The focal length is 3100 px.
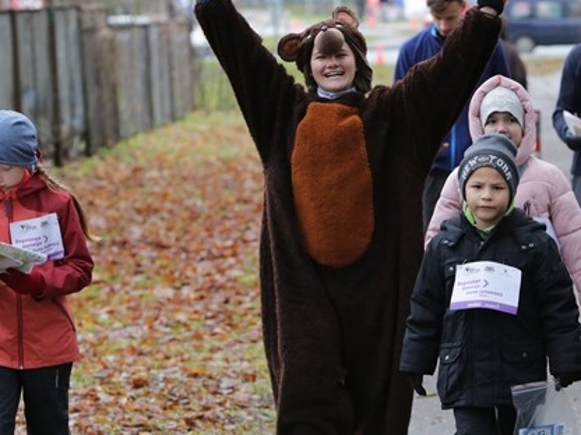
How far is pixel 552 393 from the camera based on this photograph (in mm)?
10940

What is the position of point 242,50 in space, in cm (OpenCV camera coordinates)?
(-17, -59, 1089)

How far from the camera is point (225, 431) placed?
1664 cm

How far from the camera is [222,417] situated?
17.3 m

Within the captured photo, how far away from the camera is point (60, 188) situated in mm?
12002

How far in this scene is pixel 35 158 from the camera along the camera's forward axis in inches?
466

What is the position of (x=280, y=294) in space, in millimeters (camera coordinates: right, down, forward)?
(-36, 269, 10765)

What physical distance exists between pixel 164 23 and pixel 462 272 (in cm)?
5095

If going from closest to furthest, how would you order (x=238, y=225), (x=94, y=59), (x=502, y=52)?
(x=502, y=52), (x=238, y=225), (x=94, y=59)

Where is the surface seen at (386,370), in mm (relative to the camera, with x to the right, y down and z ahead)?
(336, 536, 10864)

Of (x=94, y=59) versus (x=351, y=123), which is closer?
(x=351, y=123)

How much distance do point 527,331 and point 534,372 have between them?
158 millimetres

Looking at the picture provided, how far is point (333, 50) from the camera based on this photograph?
10.9m

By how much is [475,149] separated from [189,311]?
532 inches

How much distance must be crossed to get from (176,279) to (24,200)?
51.6ft

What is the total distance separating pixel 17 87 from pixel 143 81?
1549cm

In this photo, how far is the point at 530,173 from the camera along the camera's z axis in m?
12.8

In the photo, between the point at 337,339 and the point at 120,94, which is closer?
the point at 337,339

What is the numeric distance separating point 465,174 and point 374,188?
0.42m

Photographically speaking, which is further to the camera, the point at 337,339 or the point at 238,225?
the point at 238,225

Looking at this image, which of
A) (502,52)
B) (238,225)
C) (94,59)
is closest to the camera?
(502,52)

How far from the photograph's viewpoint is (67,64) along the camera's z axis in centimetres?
4670

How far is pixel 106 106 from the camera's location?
165ft
